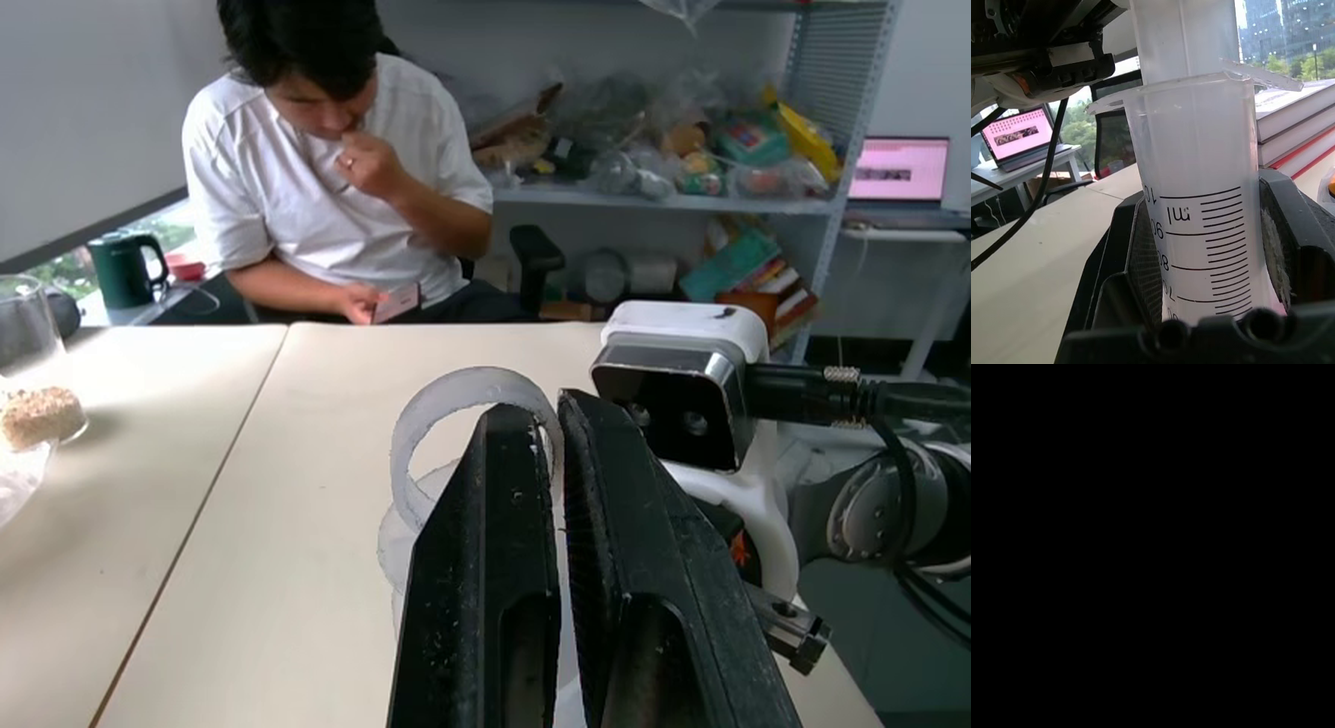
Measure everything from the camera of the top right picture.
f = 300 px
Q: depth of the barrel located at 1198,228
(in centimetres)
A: 8 centimetres.
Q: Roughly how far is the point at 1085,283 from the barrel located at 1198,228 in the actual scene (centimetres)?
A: 3 centimetres.
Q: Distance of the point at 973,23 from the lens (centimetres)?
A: 12 centimetres.
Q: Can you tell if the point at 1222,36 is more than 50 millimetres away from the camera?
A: Yes.
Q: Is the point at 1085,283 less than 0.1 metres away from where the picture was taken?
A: Yes.
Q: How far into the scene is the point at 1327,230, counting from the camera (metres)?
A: 0.06 metres.
